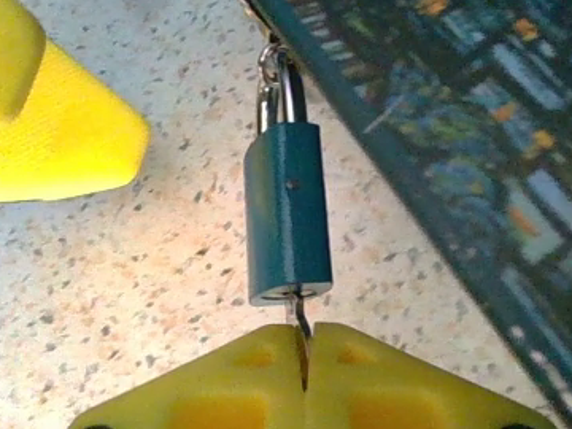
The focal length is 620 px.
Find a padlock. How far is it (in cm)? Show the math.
Pixel: (285, 185)
Edges: (245, 175), (322, 172)
Apparent size = sqrt((322 - 245)^2 + (175 - 172)^2) = 77 px
Real size: about 1.2 cm
Depth = focal length * real size / apparent size = 620 * 1.2 / 77 = 9.7 cm
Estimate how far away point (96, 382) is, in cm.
15.2
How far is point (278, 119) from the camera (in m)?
0.097
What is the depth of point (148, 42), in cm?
19.9
